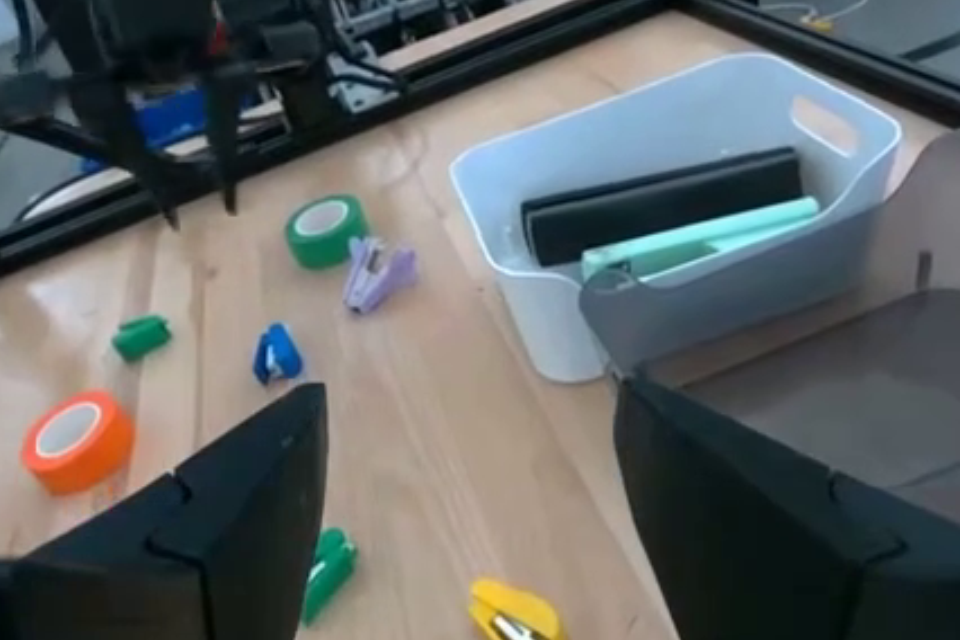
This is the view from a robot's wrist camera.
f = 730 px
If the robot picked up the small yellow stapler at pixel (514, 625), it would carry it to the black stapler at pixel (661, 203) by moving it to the right in the frame.
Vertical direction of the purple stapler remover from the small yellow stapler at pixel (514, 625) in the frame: up
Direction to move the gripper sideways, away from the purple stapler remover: right.
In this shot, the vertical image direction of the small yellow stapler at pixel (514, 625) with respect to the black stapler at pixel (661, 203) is down.
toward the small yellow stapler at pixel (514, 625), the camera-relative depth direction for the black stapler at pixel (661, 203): closer
